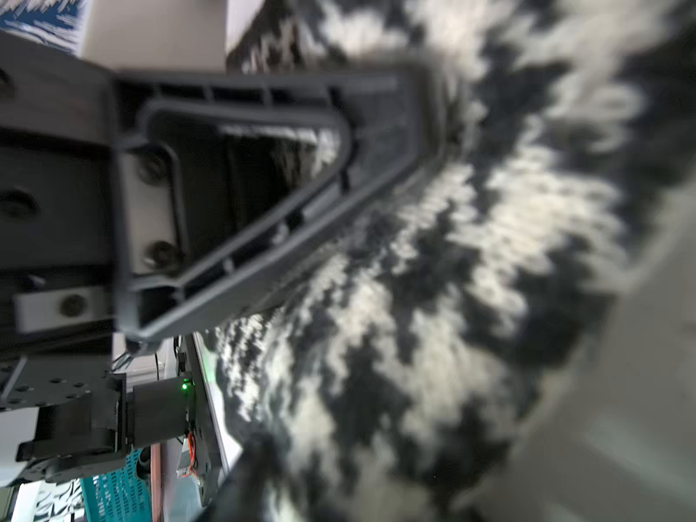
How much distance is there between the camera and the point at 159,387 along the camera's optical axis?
0.972 ft

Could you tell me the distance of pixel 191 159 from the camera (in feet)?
0.233

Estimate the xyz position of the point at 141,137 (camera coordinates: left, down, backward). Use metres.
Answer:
(0.049, -0.027, -0.066)

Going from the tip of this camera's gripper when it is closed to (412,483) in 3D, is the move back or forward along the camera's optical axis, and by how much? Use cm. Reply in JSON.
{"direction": "back", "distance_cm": 4.1}

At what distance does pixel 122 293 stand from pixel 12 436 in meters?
0.270

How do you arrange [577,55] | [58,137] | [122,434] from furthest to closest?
[122,434] → [58,137] → [577,55]

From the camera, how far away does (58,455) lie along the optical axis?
229mm

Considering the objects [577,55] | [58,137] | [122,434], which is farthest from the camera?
[122,434]

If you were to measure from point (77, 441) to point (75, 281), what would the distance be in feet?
0.929

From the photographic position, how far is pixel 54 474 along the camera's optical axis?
0.235 metres

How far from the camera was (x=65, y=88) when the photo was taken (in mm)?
62

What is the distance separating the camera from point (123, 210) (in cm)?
6.6

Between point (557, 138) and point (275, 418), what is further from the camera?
point (275, 418)

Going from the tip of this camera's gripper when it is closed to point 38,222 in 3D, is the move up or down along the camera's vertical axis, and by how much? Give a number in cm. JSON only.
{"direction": "up", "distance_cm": 5.8}

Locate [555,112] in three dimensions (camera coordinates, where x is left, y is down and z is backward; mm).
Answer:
(-28, -18, -41)

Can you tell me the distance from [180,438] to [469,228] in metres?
0.388

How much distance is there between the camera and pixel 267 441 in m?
0.067

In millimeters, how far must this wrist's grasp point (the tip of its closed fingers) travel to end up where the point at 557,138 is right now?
91

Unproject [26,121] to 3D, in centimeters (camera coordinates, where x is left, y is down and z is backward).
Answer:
(6.6, -2.7, -5.6)

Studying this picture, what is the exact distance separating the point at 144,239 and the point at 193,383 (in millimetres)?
291

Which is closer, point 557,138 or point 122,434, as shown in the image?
point 557,138

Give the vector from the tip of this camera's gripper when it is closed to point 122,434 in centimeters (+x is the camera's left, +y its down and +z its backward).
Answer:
(21.4, 10.6, -17.6)

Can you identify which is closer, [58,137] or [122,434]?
[58,137]

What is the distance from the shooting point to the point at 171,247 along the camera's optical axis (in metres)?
0.069

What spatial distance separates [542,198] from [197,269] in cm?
6.7

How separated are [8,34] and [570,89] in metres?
0.100

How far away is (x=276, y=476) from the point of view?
0.198ft
